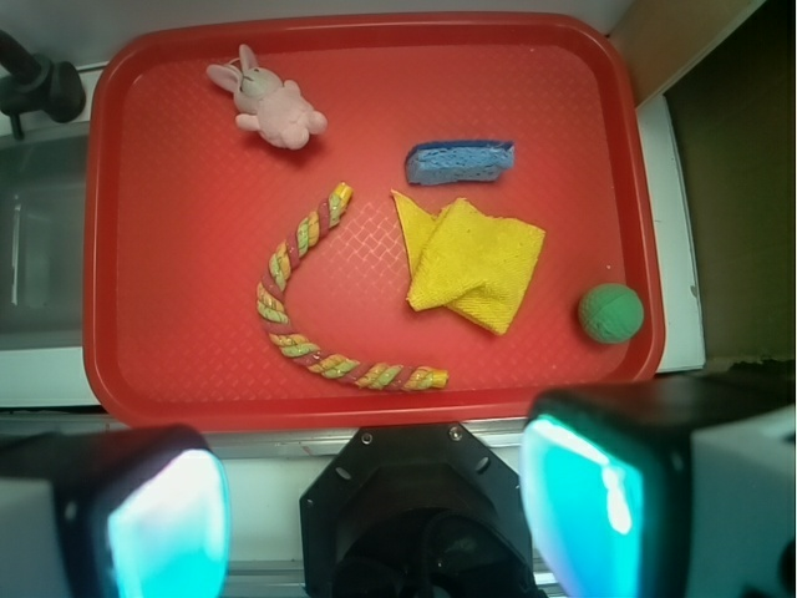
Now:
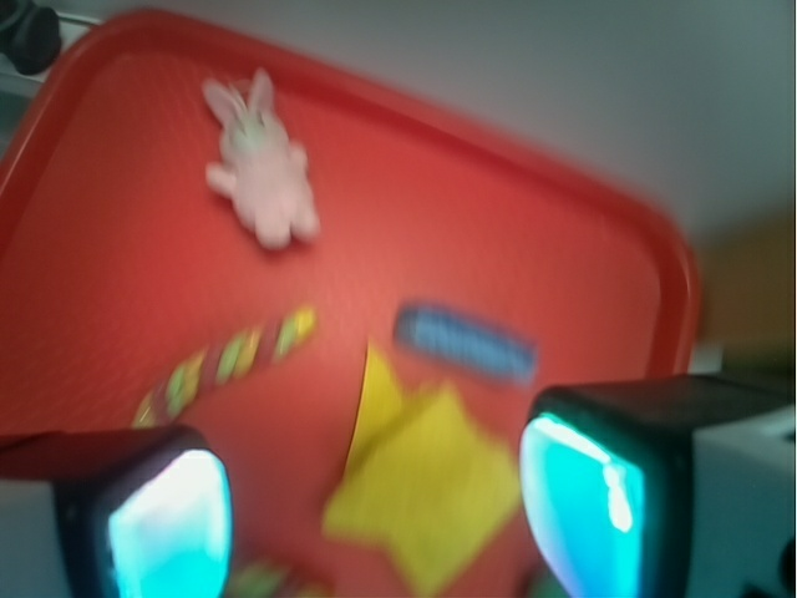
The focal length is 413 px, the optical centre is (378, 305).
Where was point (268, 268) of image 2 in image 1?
[302, 170]
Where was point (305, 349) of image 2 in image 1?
[351, 212]
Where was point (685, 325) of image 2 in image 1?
[618, 86]
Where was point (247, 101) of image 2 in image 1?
[240, 68]
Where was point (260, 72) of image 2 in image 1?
[242, 47]
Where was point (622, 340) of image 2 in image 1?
[576, 118]
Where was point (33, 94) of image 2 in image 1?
[83, 132]
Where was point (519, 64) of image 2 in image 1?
out of view
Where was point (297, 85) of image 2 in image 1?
[266, 41]
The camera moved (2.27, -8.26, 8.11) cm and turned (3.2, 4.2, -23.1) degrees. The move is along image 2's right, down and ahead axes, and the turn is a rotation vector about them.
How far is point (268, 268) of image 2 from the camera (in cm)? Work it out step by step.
Match in image 1: (302, 170)
Lens distortion: small
With the camera's turn undone = (302, 170) rotated by (-3.2, -4.2, 23.1) degrees = (327, 168)
Parallax in y = 168 − 268 = -100 px
Pixels from centre = 168 − 305 = -137 px
Depth = (focal length × move down − pixels from centre × move ahead) / parallax = (413 × (-8.26) − (-137) × 8.11) / (-100) = (-3411.38 − (-1111.07)) / (-100) = -2300.31 / (-100) = 23.0 cm
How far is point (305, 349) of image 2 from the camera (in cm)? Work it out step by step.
Match in image 1: (351, 212)
Lens distortion: small
With the camera's turn undone = (351, 212) rotated by (-3.2, -4.2, 23.1) degrees = (356, 226)
Parallax in y = 226 − 349 = -123 px
Pixels from centre = 226 − 305 = -79 px
Depth = (focal length × move down − pixels from centre × move ahead) / parallax = (413 × (-8.26) − (-79) × 8.11) / (-123) = (-3411.38 − (-640.69)) / (-123) = -2770.69 / (-123) = 22.5 cm
